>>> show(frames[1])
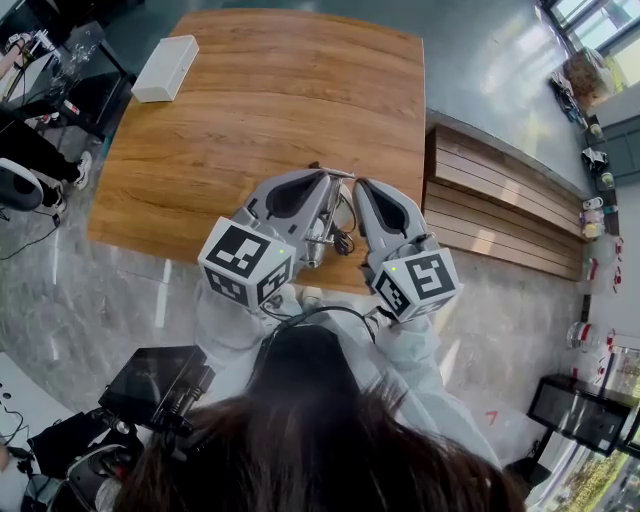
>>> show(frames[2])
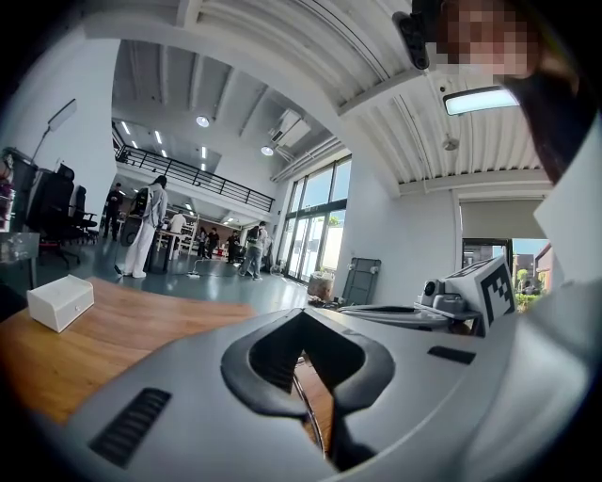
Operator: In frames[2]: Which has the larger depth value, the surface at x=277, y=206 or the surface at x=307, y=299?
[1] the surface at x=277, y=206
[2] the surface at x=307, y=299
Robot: [1]
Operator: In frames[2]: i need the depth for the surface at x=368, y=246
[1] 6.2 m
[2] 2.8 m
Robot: [2]
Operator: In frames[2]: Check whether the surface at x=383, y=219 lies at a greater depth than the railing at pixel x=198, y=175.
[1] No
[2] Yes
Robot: [1]
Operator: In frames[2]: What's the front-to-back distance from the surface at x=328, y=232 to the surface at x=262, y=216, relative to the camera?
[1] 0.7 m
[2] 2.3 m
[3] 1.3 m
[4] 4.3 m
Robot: [2]
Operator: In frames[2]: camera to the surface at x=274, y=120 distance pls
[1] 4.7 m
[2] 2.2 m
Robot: [1]
